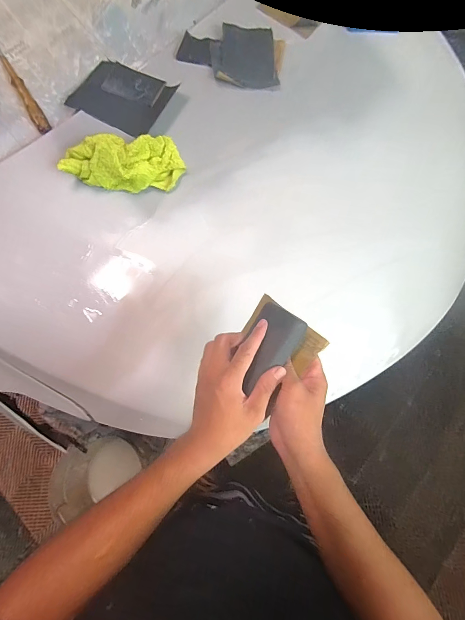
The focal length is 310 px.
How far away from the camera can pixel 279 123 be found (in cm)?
63.3

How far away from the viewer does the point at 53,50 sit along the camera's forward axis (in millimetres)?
600

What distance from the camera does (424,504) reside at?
113.6cm

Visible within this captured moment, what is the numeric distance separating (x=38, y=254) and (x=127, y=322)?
8.23 inches

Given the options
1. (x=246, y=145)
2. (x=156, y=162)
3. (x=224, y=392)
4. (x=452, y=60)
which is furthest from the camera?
(x=452, y=60)

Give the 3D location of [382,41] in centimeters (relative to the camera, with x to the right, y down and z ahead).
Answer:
(34.4, -61.6, 70.2)

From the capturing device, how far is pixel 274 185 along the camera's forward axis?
632mm

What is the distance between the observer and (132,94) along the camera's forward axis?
0.595 metres

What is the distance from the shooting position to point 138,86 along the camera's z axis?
0.602 meters

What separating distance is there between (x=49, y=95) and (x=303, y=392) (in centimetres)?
73.1

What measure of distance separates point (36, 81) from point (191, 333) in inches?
22.72

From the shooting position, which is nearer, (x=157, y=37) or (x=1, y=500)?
(x=157, y=37)

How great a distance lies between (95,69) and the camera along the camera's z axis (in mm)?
619

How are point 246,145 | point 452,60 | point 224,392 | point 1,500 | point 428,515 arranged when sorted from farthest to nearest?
point 1,500 → point 428,515 → point 452,60 → point 246,145 → point 224,392

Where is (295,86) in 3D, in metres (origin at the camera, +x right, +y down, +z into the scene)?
(0.130, -0.461, 0.631)

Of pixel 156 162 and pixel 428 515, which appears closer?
pixel 156 162

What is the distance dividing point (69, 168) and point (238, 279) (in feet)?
1.166

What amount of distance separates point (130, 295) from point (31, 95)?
17.44 inches

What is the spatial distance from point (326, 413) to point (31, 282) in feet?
4.064

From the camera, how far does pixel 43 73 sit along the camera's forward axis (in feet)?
1.964

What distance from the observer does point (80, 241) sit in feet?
1.861

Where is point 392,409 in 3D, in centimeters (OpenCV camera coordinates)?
(66.4, 41.2, 127.1)
